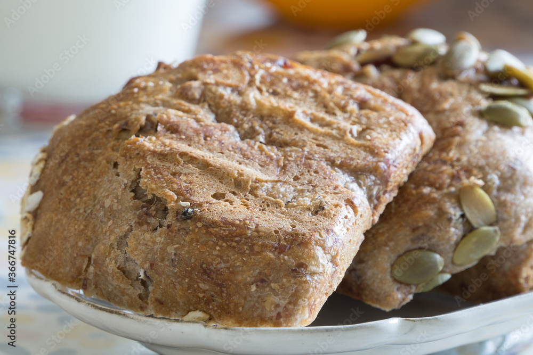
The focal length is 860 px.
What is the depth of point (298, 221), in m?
0.183
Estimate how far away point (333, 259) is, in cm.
18.3
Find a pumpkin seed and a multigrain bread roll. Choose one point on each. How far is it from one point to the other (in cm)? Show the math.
Pumpkin seed: pixel (417, 266), depth ~ 21.1 cm
Multigrain bread roll: pixel (220, 190), depth ~ 19.0 cm
Offset in the image plane ~ 5.1 cm
Depth offset = 21.1 - 19.0 = 2.1 cm
Straight-line distance = sqrt(offset in the image plane**2 + depth offset**2) = sqrt(5.1**2 + 2.1**2) = 5.5 cm
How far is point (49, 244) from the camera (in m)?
0.201
